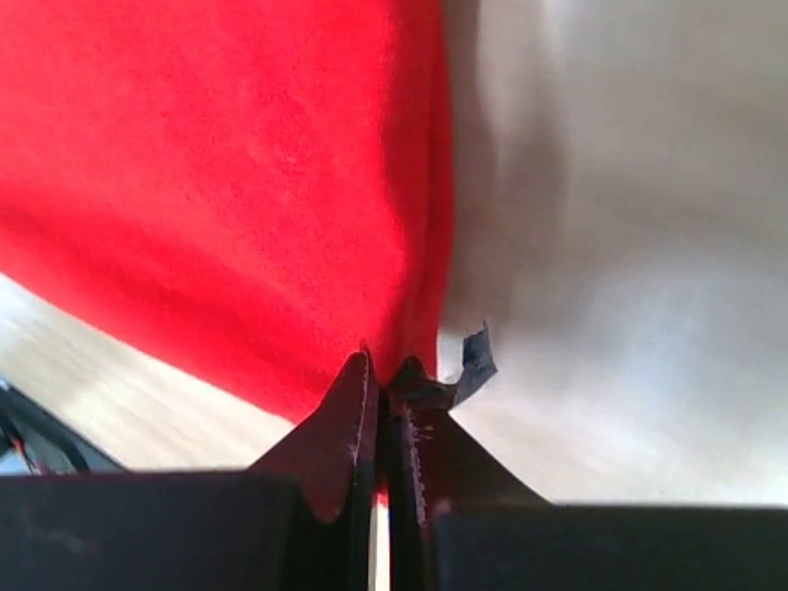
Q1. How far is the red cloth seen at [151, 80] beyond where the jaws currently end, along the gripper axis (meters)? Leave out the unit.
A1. 0.053

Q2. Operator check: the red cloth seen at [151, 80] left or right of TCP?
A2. left

